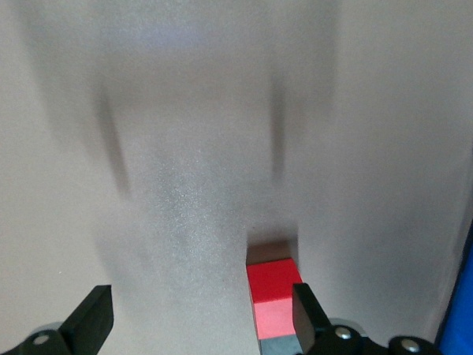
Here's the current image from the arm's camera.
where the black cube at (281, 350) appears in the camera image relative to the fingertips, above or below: below
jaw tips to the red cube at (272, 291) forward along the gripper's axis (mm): 31
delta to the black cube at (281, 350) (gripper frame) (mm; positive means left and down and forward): (-52, 66, 40)
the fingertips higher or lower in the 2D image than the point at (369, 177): lower
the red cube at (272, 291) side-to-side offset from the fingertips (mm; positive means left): -43
